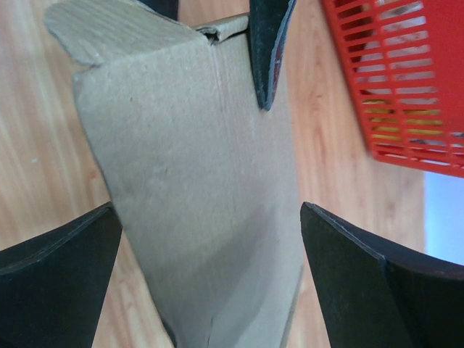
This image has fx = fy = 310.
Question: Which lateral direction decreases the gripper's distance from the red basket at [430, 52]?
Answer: right

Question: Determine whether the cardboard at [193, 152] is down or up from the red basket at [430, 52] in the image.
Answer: down

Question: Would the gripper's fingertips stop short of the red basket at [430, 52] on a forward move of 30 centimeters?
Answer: no

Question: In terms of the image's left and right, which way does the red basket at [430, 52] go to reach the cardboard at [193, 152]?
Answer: left

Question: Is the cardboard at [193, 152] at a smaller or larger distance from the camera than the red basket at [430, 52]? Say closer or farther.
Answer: closer

